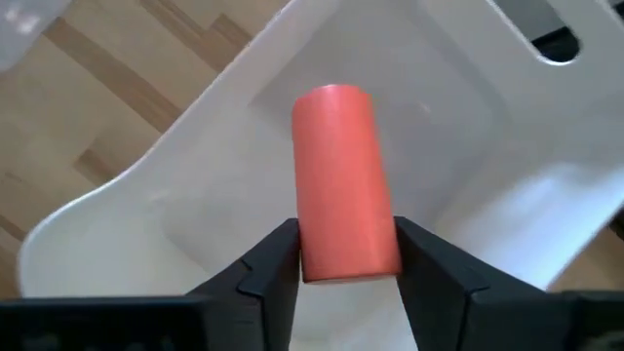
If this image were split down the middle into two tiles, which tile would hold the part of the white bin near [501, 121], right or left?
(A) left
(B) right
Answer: (B)
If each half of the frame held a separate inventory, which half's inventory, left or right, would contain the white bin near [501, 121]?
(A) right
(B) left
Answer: (A)
